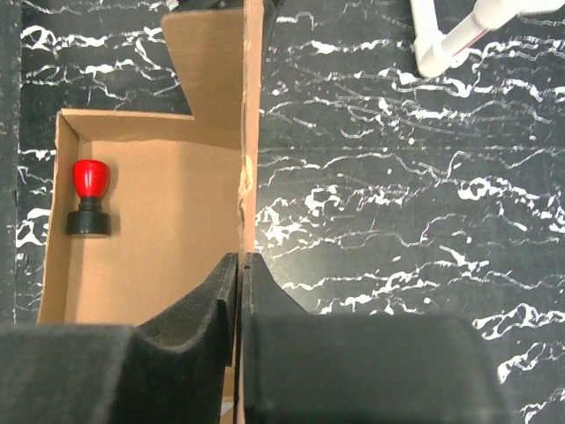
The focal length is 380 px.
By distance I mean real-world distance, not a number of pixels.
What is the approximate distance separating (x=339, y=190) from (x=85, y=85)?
30.9 centimetres

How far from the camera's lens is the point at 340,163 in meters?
0.452

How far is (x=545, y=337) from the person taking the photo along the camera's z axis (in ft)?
1.537

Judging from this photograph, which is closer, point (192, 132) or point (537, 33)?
point (192, 132)

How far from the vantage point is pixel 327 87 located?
0.462 meters

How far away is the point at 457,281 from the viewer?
0.458 meters

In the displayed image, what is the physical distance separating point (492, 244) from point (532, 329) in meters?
0.111

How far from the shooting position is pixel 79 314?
1.234ft

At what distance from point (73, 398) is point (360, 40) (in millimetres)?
516

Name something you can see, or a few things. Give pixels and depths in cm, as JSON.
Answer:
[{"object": "box floor", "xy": [150, 230], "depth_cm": 39.9}]

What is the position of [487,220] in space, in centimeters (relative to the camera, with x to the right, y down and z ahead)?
(24.8, 1.0, 47.6)

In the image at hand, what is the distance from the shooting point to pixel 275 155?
1.440 feet

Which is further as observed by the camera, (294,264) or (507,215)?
(507,215)

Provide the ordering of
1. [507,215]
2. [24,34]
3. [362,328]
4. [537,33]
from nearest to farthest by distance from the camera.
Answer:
[362,328], [24,34], [507,215], [537,33]

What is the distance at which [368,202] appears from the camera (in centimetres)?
45.1

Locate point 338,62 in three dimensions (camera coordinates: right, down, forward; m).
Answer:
(0.067, -0.181, 0.469)

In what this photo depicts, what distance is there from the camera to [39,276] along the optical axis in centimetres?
37.7

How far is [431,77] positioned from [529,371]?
1.204ft
